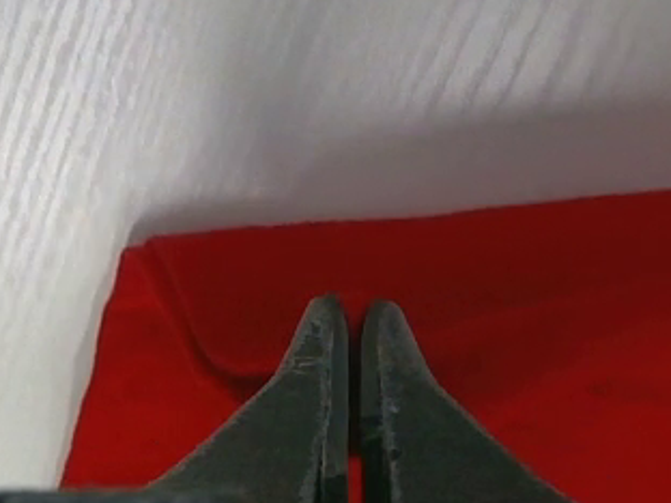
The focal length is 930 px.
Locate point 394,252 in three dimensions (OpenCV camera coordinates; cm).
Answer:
(1.2, 0.0, 19.3)

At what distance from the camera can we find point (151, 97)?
0.181 meters

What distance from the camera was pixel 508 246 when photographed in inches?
7.65

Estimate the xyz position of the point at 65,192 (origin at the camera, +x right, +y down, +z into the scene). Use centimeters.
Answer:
(-5.4, -1.2, 18.8)

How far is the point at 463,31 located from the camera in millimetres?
180

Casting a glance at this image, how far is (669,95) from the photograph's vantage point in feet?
0.620

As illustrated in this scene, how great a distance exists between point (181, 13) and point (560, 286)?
95 millimetres

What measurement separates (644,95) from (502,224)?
0.039 metres

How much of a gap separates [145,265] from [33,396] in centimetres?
4.3

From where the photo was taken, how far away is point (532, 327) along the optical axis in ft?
0.644

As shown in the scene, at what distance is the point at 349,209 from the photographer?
19.4 cm

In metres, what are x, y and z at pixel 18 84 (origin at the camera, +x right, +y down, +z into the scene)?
(-0.060, -0.032, 0.178)

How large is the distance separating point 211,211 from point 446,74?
0.055 metres

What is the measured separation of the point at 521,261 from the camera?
0.195m

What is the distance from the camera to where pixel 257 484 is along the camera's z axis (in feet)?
0.263

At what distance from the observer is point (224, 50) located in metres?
0.178
